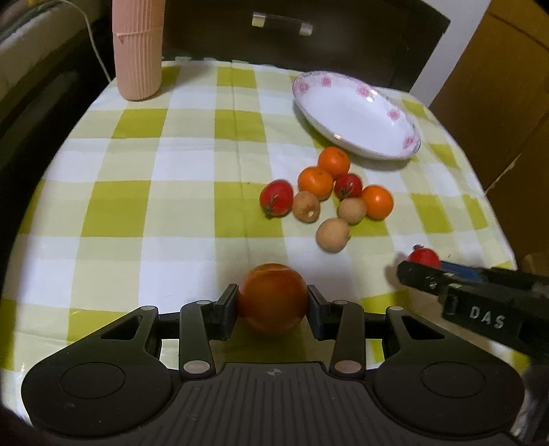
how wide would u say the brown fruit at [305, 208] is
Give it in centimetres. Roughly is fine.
2 centimetres
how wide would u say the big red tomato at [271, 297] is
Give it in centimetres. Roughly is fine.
4 centimetres
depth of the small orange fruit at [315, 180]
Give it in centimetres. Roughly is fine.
22 centimetres
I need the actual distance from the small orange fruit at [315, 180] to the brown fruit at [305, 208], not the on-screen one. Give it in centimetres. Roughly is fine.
3 centimetres
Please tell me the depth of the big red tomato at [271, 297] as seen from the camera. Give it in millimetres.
127 millimetres
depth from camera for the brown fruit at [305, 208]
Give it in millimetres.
207 millimetres
